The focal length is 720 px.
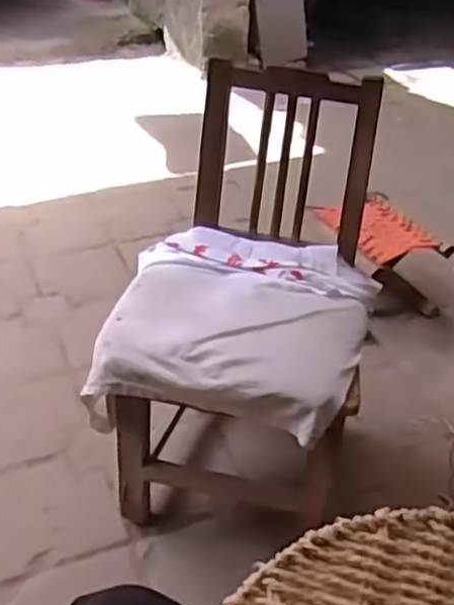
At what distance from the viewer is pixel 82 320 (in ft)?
5.103

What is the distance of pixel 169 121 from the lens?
8.342ft

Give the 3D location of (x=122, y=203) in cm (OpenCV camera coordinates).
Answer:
(-29.1, -27.7, 203.0)

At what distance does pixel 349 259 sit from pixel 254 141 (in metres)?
1.521

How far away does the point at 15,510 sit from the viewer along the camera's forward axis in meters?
1.127

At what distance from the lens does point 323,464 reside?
3.099 feet

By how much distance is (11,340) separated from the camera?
148.4 centimetres

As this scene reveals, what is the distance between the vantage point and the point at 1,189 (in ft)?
7.851

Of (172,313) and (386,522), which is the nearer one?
(386,522)

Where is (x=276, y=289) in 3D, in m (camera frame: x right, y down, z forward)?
(0.072, -0.019, 1.048)

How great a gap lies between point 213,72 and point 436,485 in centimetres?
74.1

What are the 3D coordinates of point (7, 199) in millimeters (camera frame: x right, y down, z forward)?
(-709, -334, 2360)

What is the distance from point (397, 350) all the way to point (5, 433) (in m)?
0.797

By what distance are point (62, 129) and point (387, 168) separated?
3.737ft

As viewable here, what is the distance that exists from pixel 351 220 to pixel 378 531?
740 mm

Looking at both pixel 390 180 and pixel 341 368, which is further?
pixel 390 180

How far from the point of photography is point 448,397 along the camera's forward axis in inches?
56.48

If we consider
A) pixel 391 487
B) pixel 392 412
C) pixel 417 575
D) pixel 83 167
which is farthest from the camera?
pixel 83 167

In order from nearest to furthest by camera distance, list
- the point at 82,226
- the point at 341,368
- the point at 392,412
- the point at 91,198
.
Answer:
the point at 341,368, the point at 392,412, the point at 82,226, the point at 91,198

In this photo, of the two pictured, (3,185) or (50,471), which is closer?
(50,471)

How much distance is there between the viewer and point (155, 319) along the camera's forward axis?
3.240ft

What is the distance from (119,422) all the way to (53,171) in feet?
4.988

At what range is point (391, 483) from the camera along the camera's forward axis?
1.167m
